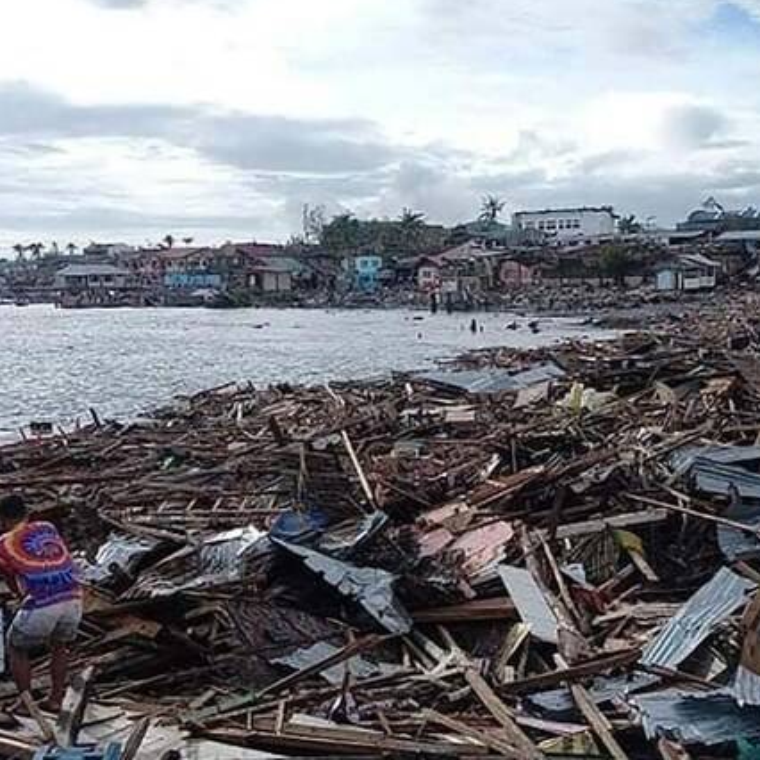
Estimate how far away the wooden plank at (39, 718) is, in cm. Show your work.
Opposite edges: (22, 692), (53, 743)
True span ≈ 33.8 cm
Span in the image = √((53 − 22)² + (743 − 692)²) = 60 px
Focal length ≈ 1060 px
Distance from the camera = focal length × true span / span in the image = 1060 × 33.8 / 60 = 597.1 cm
